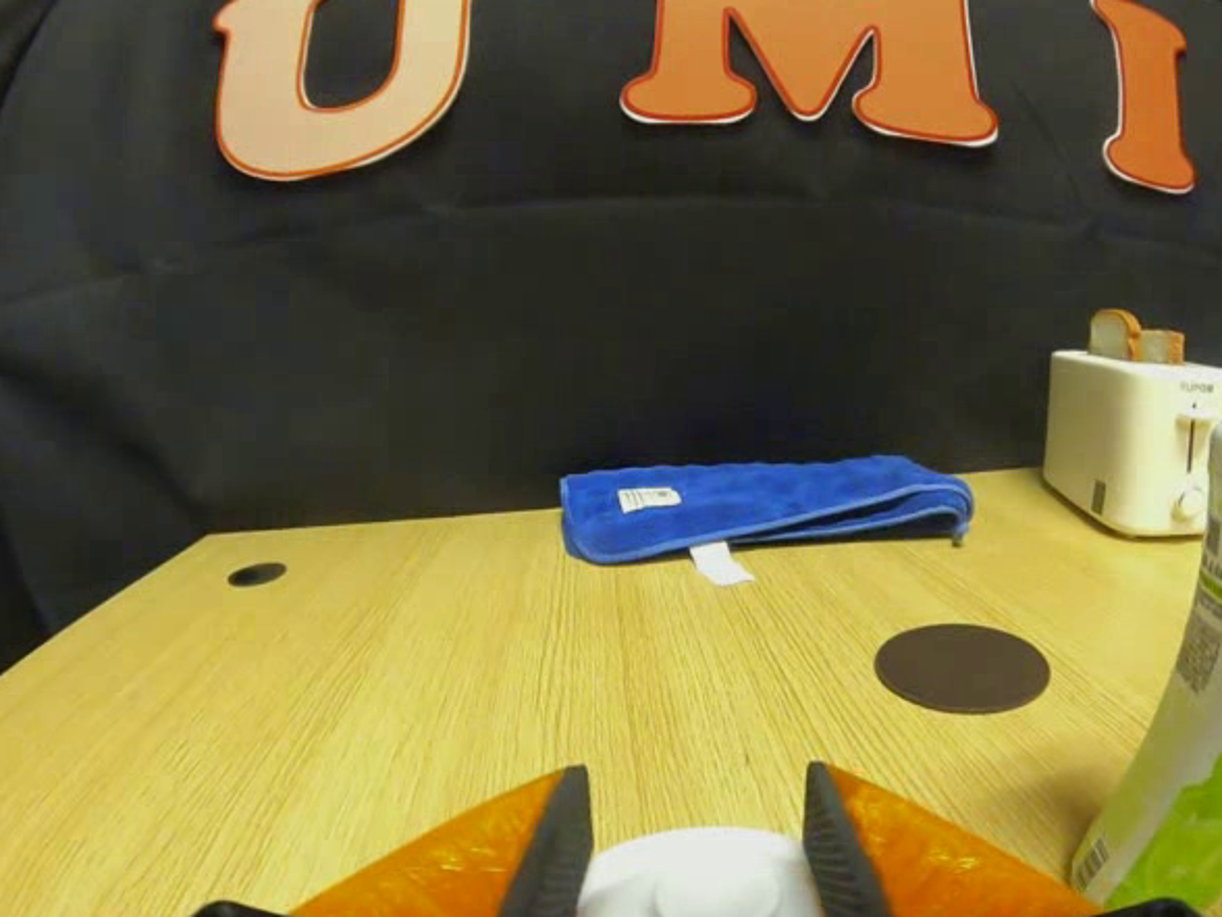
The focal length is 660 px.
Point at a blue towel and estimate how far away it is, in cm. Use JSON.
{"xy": [655, 508], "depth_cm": 57.1}
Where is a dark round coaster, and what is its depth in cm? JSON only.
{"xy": [961, 670], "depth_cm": 33.3}
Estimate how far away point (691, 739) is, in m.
0.298
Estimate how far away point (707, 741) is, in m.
0.296
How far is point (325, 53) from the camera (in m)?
0.424
